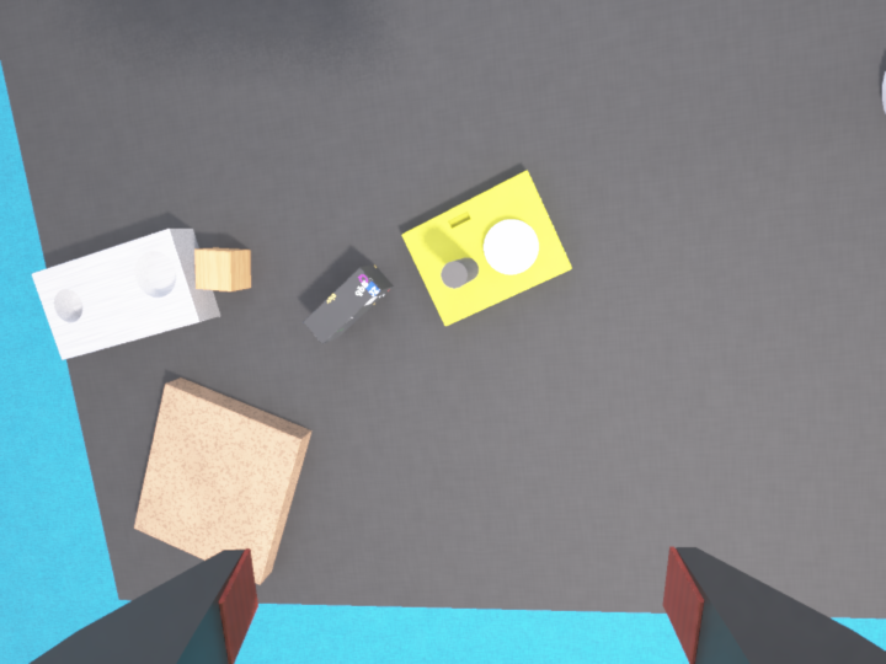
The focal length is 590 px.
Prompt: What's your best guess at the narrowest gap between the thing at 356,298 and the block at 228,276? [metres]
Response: 0.069

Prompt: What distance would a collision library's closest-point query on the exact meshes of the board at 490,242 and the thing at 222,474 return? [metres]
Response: 0.163

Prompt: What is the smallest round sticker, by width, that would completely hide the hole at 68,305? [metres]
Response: 0.031

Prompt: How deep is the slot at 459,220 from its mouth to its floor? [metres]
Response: 0.007

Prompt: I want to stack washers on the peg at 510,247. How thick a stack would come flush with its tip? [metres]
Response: 0.008

